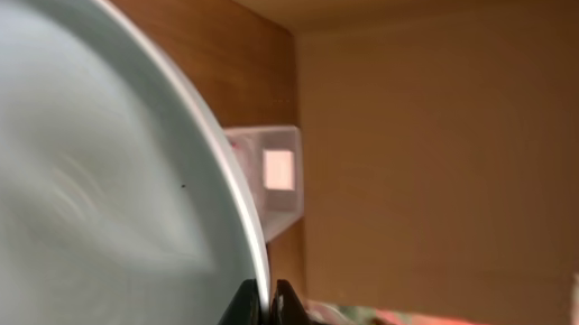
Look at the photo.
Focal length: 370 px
Can you tell if point (470, 180) is closer to the camera than point (282, 295)?
a: No
b: Yes
-> a: No
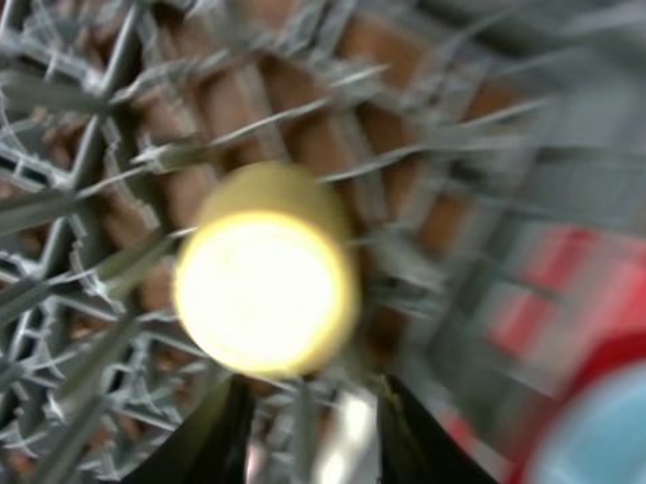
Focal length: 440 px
Can you tell if point (347, 61) is closer to the camera than point (307, 234)?
a: No
b: Yes
-> a: No
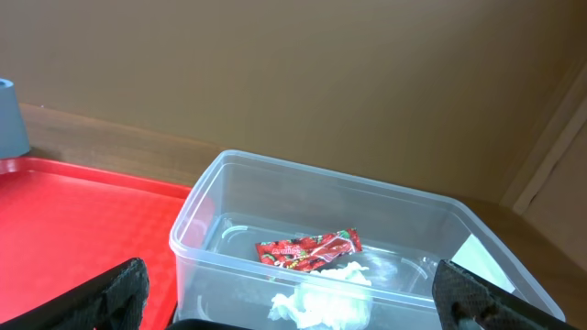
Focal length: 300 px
Can you tell if point (282, 30) is closer to the camera than point (238, 246)?
a: No
b: Yes
-> a: No
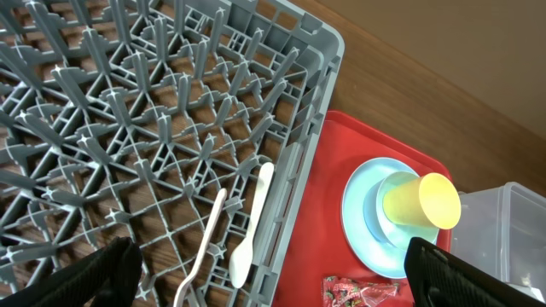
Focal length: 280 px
Can you tell if point (46, 165) is closer to the camera than point (445, 205)?
a: Yes
b: No
-> a: Yes
